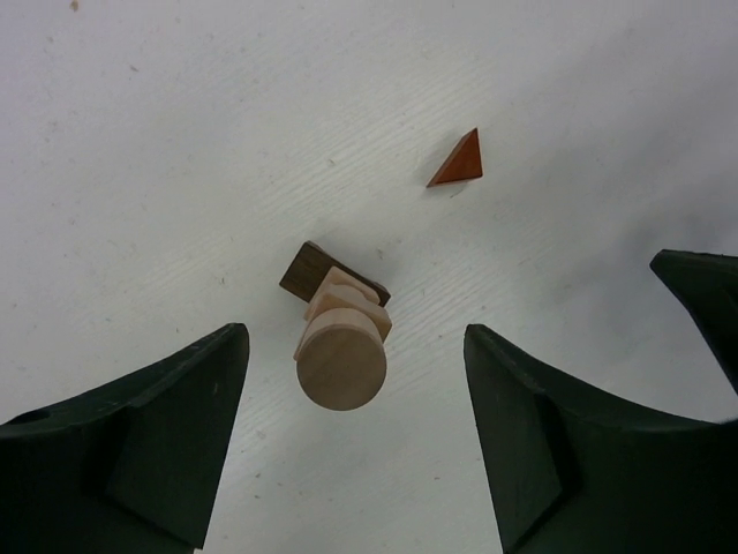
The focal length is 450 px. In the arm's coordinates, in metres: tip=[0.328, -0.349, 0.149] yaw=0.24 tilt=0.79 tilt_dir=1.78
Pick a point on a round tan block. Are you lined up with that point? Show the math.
Round tan block: pixel (341, 360)
Where the gripper would land if it went straight down: (351, 347)
Error right in the picture ≈ -0.003 m
Error up in the picture ≈ -0.005 m
Picture right, in the arm's axes = (cos(yaw), sin(yaw)) = (cos(0.24), sin(0.24)) = (0.971, 0.238)
Picture up, in the arm's axes = (-sin(yaw), cos(yaw)) = (-0.238, 0.971)
Move = error right × picture right + error up × picture up = -0.003 × (0.971, 0.238) + (-0.005) × (-0.238, 0.971) = (-0.002, -0.006) m
Goal = tip + move = (0.328, -0.349) + (-0.002, -0.006) = (0.326, -0.355) m
Distance to move = √((-0.002)² + (-0.006)²) = 0.006 m
Lined up (within 0.02 m)? 0.006 < 0.02, so yes
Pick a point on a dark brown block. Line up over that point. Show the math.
Dark brown block: pixel (311, 264)
Where the gripper would land if it went straight down: (351, 347)
Error right in the picture ≈ -0.023 m
Error up in the picture ≈ 0.027 m
Picture right, in the arm's axes = (cos(yaw), sin(yaw)) = (cos(0.24), sin(0.24)) = (0.971, 0.238)
Picture up, in the arm's axes = (-sin(yaw), cos(yaw)) = (-0.238, 0.971)
Move = error right × picture right + error up × picture up = -0.023 × (0.971, 0.238) + 0.027 × (-0.238, 0.971) = (-0.029, 0.021) m
Goal = tip + move = (0.328, -0.349) + (-0.029, 0.021) = (0.299, -0.328) m
Distance to move = √((-0.029)² + 0.021²) = 0.036 m
Lined up before moving (within 0.02 m)? 0.036 ≥ 0.02, so no
